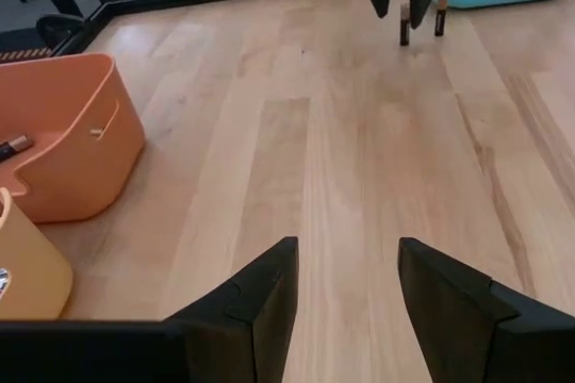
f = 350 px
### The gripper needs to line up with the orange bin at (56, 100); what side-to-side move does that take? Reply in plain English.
The lateral shift required before the jaws line up with the orange bin at (56, 100) is 0.270 m to the left.

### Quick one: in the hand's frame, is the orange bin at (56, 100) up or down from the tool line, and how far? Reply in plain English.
The up/down offset of the orange bin at (56, 100) from the tool axis, in the tool frame, is 0.029 m up.

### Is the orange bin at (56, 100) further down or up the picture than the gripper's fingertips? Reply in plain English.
The orange bin at (56, 100) is further up in the picture.

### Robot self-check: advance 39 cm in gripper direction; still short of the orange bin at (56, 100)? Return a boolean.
False

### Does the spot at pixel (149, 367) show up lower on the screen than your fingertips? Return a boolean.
True.

